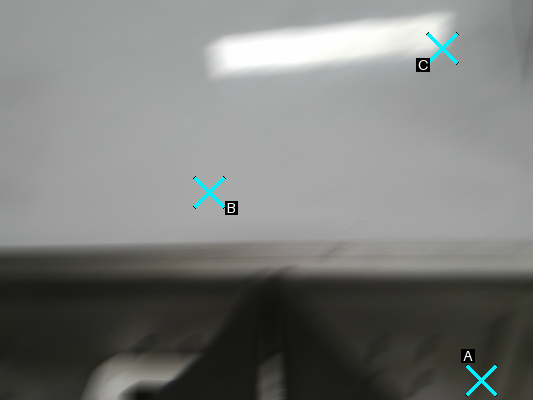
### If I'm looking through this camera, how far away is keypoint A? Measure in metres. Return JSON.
{"value_m": 0.351}

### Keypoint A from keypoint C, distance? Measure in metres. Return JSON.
{"value_m": 0.277}

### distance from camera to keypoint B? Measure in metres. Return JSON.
{"value_m": 0.266}

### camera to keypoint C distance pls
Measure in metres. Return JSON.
{"value_m": 0.266}

